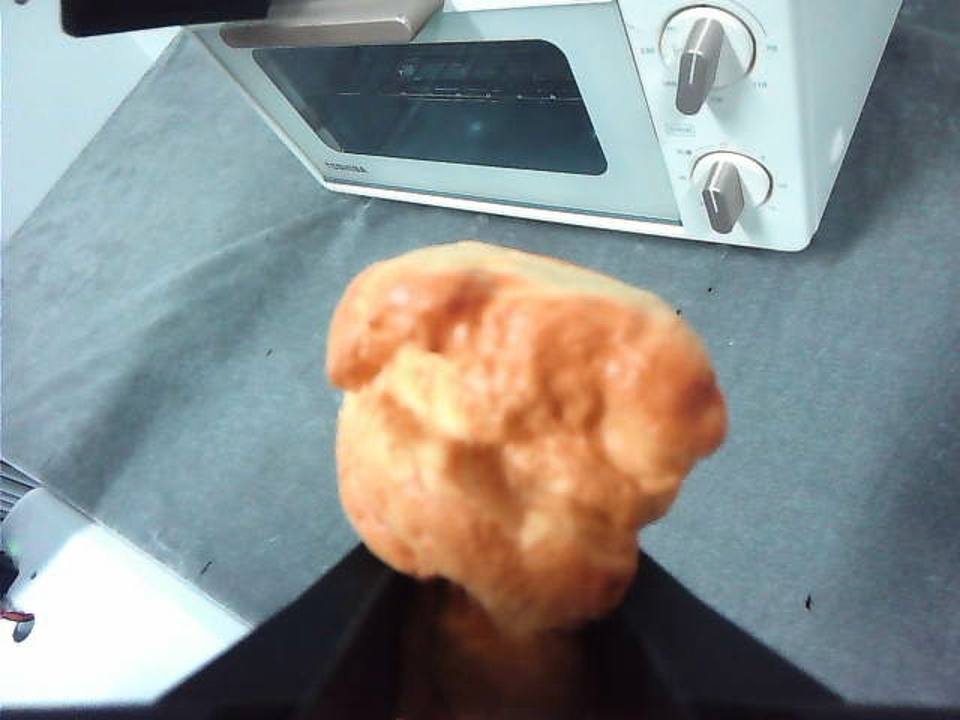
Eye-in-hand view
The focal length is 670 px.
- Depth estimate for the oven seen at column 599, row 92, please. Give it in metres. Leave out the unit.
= 0.311
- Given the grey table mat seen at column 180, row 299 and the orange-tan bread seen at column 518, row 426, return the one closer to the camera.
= orange-tan bread
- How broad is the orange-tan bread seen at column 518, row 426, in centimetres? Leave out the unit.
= 4.8
